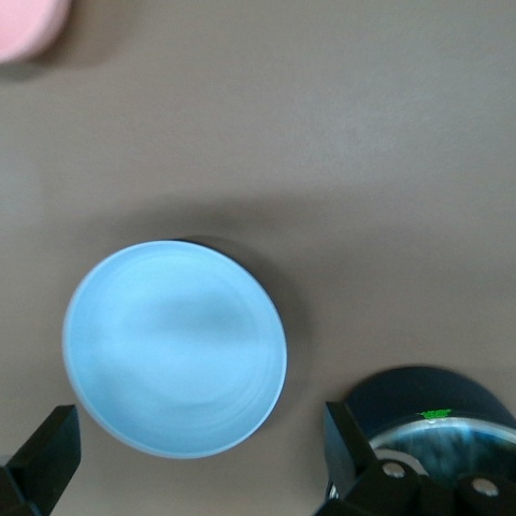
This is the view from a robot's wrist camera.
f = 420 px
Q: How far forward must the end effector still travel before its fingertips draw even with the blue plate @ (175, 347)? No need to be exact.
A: 9 inches
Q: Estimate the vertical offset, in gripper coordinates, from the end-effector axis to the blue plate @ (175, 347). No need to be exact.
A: down 2 inches
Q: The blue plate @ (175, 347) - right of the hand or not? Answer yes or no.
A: no
